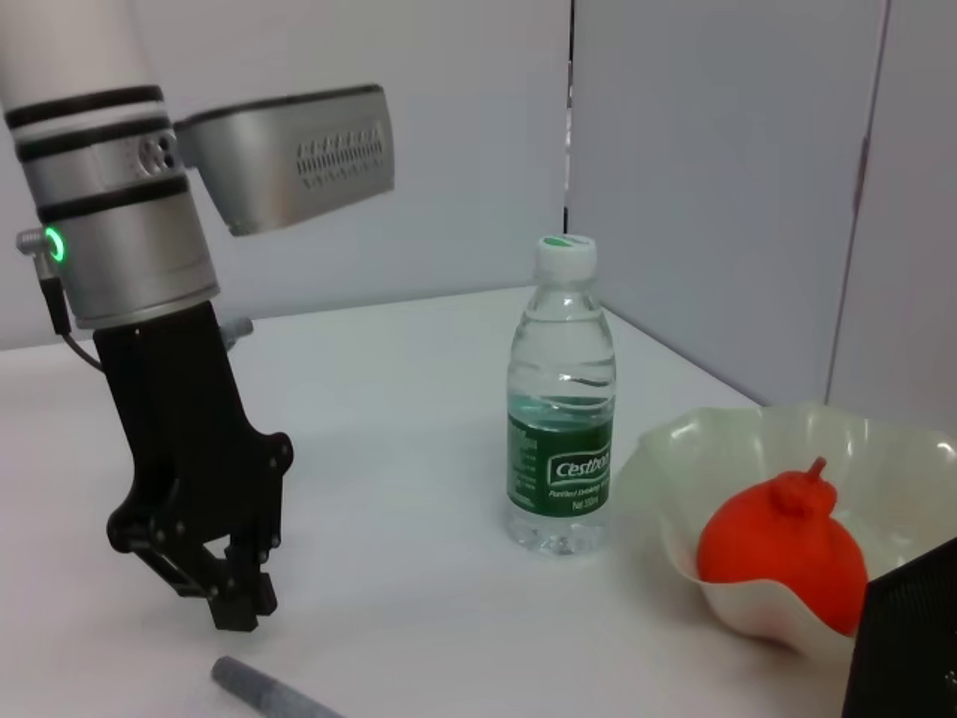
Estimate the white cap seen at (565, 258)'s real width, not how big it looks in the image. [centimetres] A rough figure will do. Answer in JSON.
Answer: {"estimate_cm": 3}
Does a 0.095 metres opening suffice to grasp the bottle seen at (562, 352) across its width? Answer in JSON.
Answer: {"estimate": true}
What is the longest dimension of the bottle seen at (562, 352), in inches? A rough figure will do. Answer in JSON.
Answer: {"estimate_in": 7}
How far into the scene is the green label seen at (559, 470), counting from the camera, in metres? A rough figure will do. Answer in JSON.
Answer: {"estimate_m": 0.49}
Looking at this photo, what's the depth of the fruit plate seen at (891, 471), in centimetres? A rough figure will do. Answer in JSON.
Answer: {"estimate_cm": 53}
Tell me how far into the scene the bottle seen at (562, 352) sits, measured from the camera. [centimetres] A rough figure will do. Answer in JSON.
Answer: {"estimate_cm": 47}
